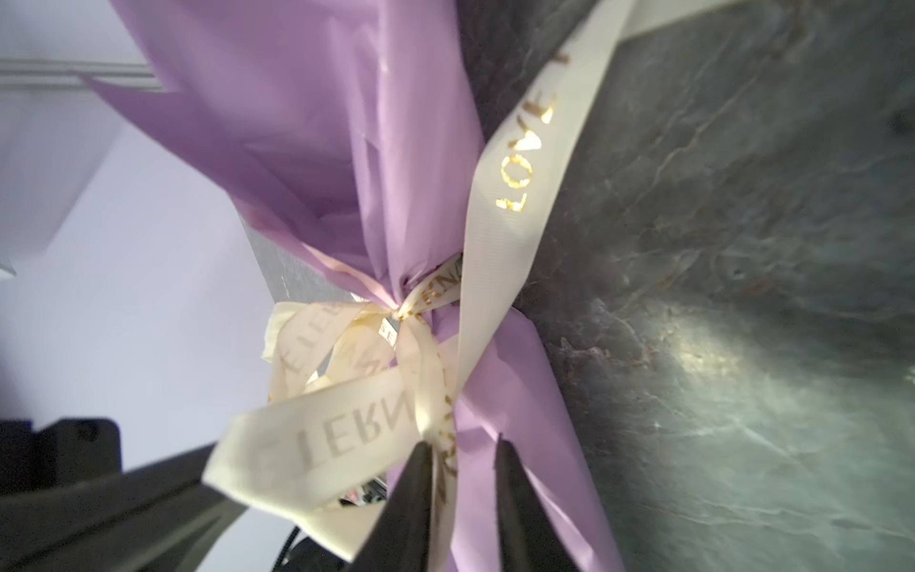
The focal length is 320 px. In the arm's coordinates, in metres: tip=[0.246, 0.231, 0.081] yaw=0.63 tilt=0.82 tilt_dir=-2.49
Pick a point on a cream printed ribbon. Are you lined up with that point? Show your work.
Cream printed ribbon: pixel (341, 423)
Spot straight below the gripper: (500, 420)
Error right in the picture ≈ -0.020 m
Error up in the picture ≈ 0.016 m
Picture right, in the arm's axes = (cos(yaw), sin(yaw)) = (cos(0.63), sin(0.63)) = (0.808, 0.589)
Picture up, in the arm's axes = (-sin(yaw), cos(yaw)) = (-0.589, 0.808)
Move = error right × picture right + error up × picture up = -0.020 × (0.808, 0.589) + 0.016 × (-0.589, 0.808) = (-0.026, 0.001) m
Target = tip + move = (0.246, 0.231) + (-0.026, 0.001) = (0.220, 0.232) m
Distance to move = √((-0.026)² + 0.001²) = 0.026 m
Lined up (within 0.02 m)? 0.026 ≥ 0.02, so no
